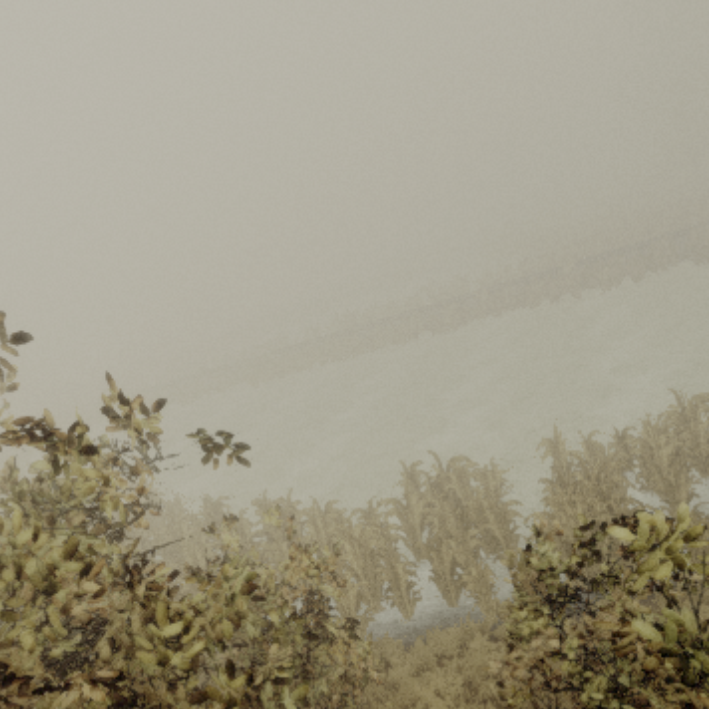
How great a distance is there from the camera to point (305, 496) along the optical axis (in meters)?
21.0

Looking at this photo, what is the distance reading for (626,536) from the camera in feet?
10.0

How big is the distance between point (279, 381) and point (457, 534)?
98.2 feet

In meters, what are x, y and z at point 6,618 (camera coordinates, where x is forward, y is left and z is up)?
(3.42, 2.10, -1.60)

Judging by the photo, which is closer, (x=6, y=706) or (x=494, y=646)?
(x=6, y=706)

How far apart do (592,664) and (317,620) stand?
3.47m

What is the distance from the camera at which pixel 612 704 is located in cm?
440

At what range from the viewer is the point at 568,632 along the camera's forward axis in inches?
209

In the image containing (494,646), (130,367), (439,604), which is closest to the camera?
(494,646)

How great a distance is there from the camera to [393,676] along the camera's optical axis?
981 centimetres

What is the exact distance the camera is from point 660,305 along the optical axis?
30.8 metres

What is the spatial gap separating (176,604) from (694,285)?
107ft

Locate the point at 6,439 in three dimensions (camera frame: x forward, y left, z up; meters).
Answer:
(3.48, 2.07, -0.50)

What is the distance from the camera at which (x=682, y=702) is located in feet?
14.5

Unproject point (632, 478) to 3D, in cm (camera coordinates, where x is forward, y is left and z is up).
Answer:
(1541, -614, -294)

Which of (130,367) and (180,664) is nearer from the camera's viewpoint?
(180,664)

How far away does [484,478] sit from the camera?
50.8 ft

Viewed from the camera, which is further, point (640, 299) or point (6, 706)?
point (640, 299)

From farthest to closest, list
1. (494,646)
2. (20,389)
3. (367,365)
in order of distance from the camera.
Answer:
(20,389), (367,365), (494,646)
